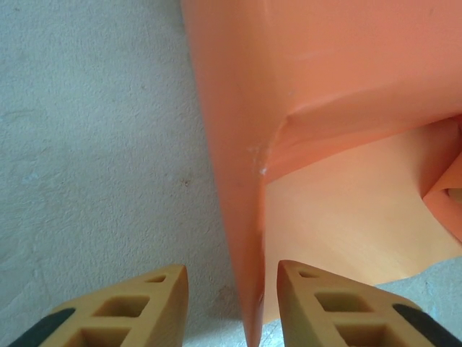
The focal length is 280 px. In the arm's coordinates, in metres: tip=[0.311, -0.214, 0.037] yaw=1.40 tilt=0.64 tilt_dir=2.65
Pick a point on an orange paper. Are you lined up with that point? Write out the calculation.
Orange paper: at (349, 187)
Going straight down, the gripper lands at: (218, 263)
Gap right in the image ≈ 0.060 m
Gap up in the image ≈ 0.032 m
Image right, in the arm's axes = (cos(yaw), sin(yaw)) = (cos(1.40), sin(1.40)) = (0.170, 0.985)
Image up, in the arm's axes = (-sin(yaw), cos(yaw)) = (-0.985, 0.170)
Move = gap right × image right + gap up × image up = 0.060 × (0.170, 0.985) + 0.032 × (-0.985, 0.170) = (-0.021, 0.065) m
Target = tip + move = (0.311, -0.214) + (-0.021, 0.065) = (0.290, -0.149) m
Length of the move = √((-0.021)² + 0.065²) = 0.068 m
Lined up (within 0.02 m)? 0.068 ≥ 0.02, so no
